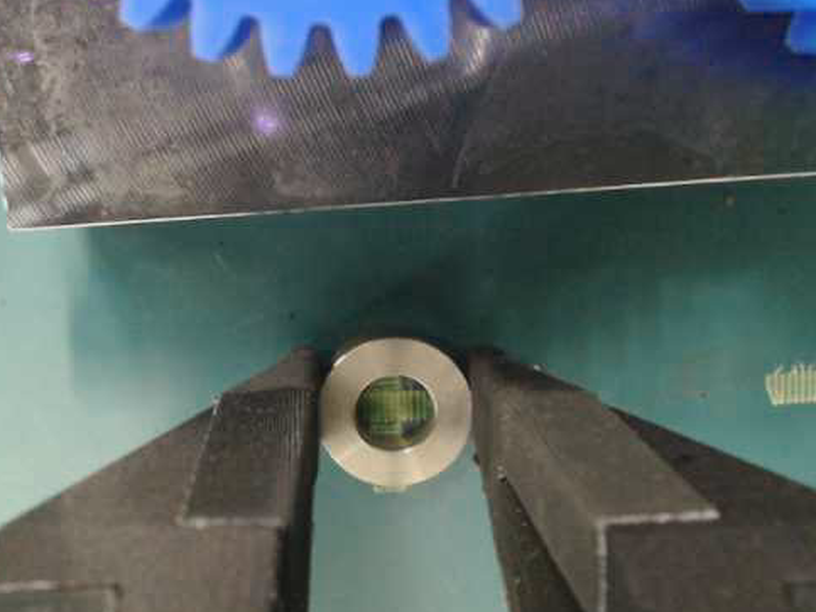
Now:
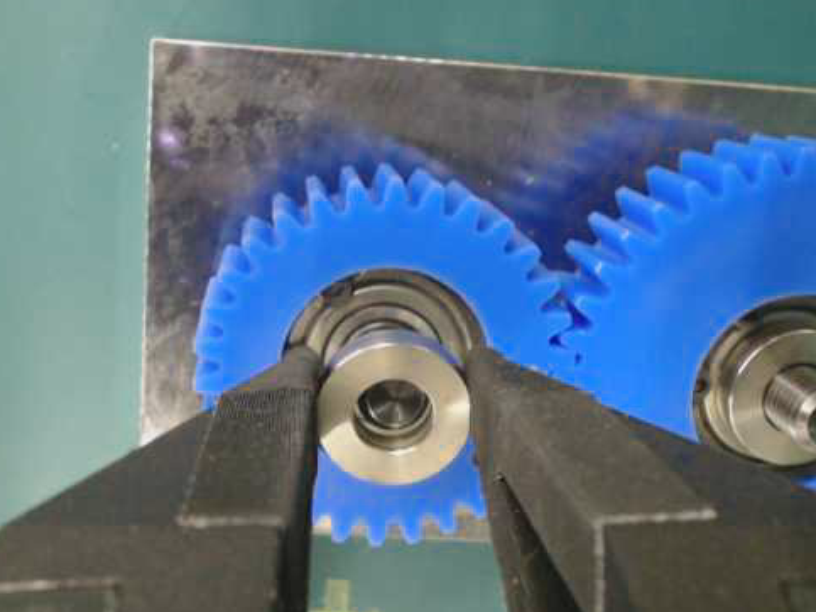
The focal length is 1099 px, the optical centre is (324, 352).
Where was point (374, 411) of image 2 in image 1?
moved
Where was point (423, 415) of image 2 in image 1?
moved
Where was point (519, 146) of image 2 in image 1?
out of view
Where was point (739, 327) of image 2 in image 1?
out of view
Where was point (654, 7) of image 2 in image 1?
out of view
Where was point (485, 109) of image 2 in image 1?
out of view
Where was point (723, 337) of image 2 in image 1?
out of view
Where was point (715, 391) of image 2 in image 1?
out of view
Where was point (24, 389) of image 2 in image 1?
out of view
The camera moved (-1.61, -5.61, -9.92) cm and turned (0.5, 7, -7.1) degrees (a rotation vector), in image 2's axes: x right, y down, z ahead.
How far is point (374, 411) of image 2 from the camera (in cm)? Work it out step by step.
Same point in image 1: it moved, so can't triangulate
Estimated depth ≈ 17.3 cm
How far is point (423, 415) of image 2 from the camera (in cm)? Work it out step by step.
Same point in image 1: it moved, so can't triangulate
Estimated depth ≈ 17.2 cm
